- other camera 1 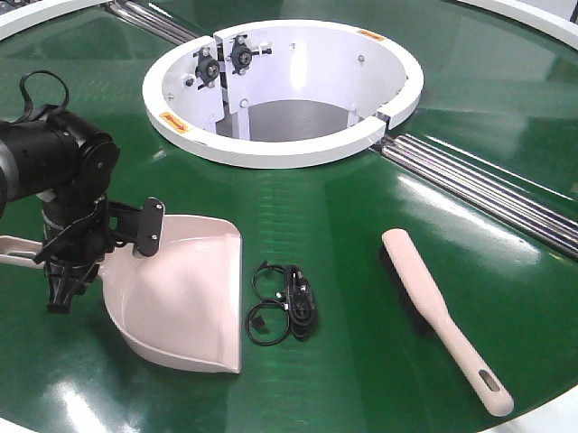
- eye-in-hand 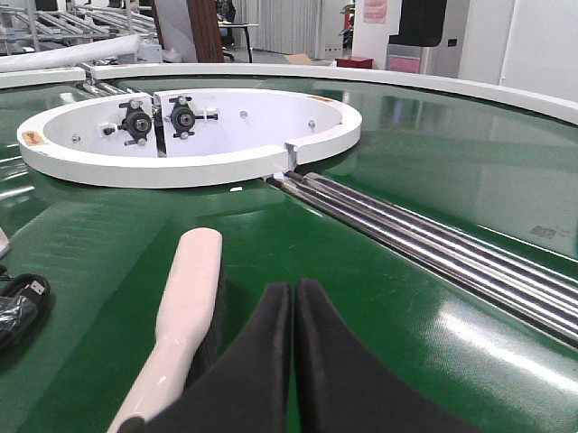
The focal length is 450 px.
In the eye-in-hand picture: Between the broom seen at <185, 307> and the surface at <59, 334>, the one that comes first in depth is the broom seen at <185, 307>.
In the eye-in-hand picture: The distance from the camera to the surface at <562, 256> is 48.3 cm.
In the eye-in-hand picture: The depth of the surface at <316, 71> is 162.2 cm.
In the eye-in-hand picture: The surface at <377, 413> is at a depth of 6.2 cm.
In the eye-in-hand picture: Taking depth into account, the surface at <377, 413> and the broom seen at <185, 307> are 25.5 cm apart.
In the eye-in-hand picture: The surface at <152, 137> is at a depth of 108.1 cm.
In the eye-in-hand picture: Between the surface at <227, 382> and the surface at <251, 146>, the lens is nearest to the surface at <227, 382>.
